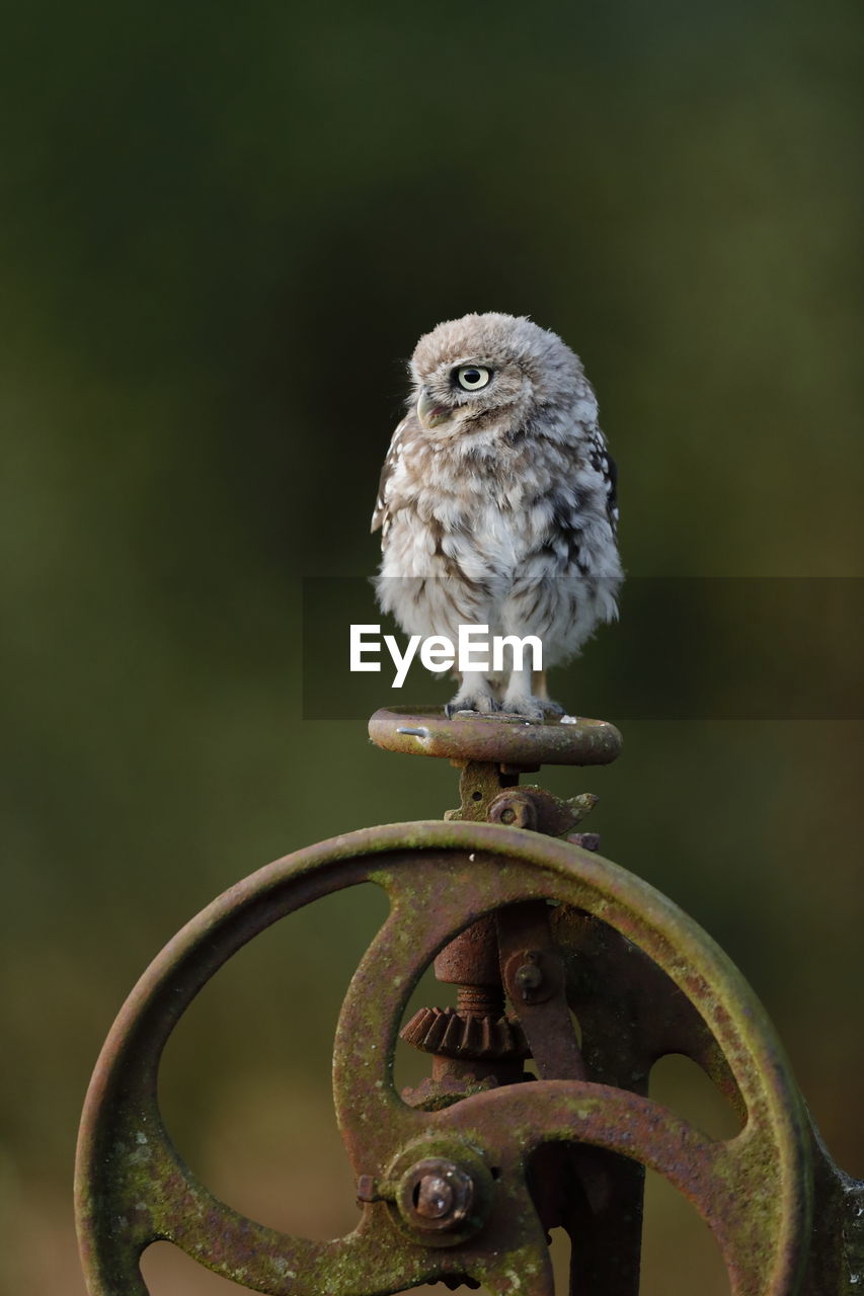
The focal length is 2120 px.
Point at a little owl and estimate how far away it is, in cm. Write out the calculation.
Position in the image: (501, 504)
Edge pixels: (489, 314), (508, 711)
Span in pixels = √((508 - 489)² + (711 - 314)²) = 397 px
Real span ≈ 20.5 cm
Distance from the camera = focal length · real span / span in pixels = 2120 · 20.5 / 397 = 109.5 cm
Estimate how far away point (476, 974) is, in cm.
91.9
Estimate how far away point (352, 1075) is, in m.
0.826
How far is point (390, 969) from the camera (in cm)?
83.0
